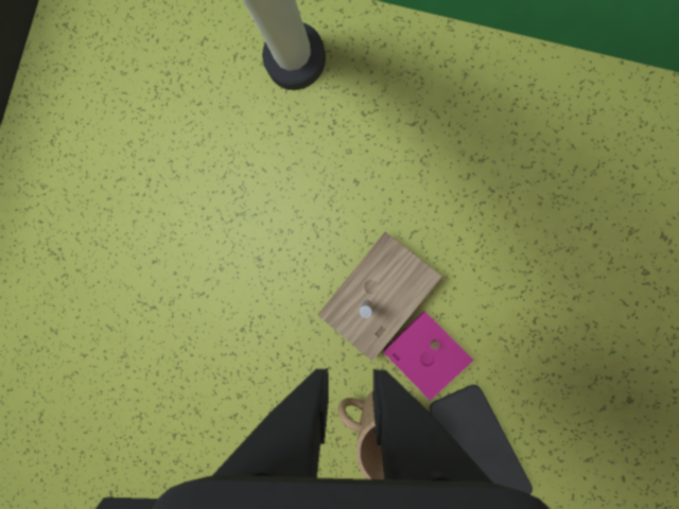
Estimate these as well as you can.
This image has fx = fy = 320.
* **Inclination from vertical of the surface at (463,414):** 90°
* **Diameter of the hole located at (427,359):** 2 cm
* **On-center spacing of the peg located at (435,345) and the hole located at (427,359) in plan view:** 2 cm
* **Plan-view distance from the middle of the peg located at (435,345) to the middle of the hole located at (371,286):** 11 cm
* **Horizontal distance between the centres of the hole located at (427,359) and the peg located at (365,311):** 11 cm
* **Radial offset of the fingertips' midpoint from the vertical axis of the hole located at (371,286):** 1 cm
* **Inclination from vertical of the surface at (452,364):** 90°
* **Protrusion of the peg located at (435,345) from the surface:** 1 cm
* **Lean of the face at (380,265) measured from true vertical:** 90°
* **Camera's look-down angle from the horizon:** 83°
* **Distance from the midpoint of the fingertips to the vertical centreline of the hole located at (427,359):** 12 cm
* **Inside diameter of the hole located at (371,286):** 2 cm
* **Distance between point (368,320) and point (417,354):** 8 cm
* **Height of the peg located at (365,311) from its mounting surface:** 6 cm
